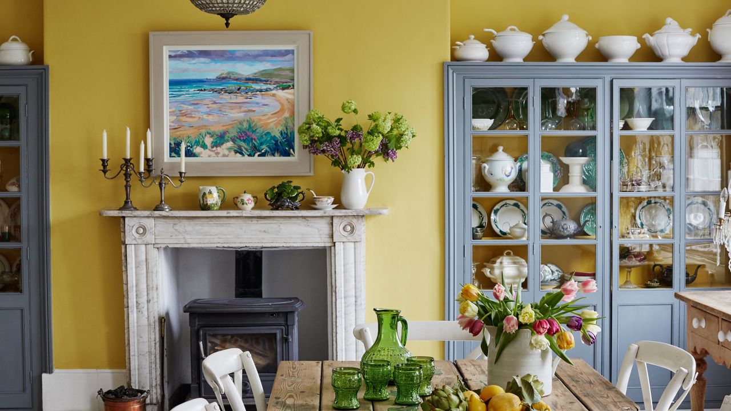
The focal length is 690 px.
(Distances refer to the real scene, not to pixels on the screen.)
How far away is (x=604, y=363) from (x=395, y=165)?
5.50 feet

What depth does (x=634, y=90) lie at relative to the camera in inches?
157

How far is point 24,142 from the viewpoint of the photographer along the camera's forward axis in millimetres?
3895

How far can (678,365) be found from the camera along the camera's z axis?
2.27 meters

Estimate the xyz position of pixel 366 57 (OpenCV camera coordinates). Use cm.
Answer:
(1, -84, 391)

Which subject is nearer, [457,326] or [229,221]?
[457,326]

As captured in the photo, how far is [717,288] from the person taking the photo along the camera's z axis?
4.05 meters

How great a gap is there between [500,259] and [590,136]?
2.89ft

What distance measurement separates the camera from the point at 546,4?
13.8 feet

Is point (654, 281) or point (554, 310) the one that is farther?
point (654, 281)

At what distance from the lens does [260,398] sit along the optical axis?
7.74 feet

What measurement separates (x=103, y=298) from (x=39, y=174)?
0.79 m

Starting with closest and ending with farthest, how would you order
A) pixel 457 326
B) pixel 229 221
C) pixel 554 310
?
pixel 554 310, pixel 457 326, pixel 229 221

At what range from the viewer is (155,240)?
381 centimetres

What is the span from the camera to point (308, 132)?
12.2 ft

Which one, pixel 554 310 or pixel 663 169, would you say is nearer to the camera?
pixel 554 310

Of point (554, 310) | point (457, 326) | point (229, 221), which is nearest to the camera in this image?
point (554, 310)

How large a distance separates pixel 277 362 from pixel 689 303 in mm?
2163

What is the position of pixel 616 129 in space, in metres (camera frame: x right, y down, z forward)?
(1.44, -0.44, 3.96)

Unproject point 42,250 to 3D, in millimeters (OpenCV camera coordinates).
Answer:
(-1831, 254, 3912)

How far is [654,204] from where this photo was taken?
13.2 feet

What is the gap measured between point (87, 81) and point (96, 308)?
130cm

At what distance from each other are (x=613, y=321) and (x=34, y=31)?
382 cm
